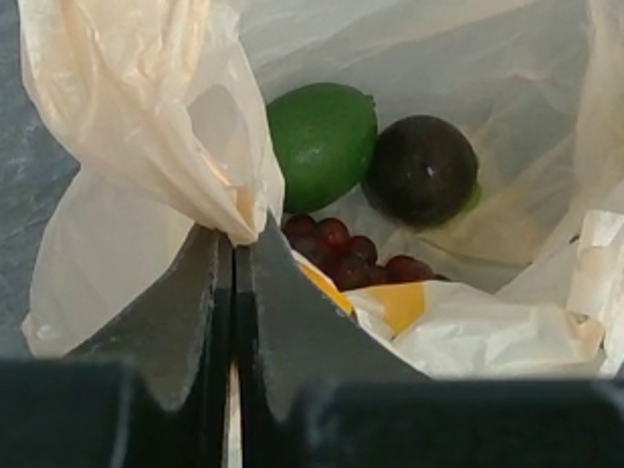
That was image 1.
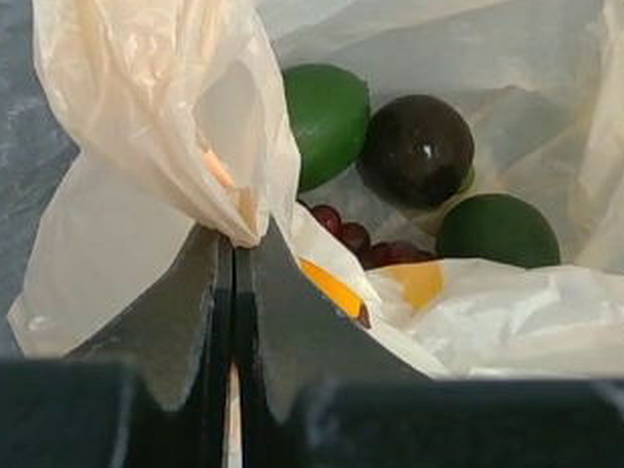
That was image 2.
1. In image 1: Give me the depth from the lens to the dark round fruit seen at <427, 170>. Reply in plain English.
43.5 centimeters or so.
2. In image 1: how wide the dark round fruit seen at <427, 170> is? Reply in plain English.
roughly 6.2 centimeters
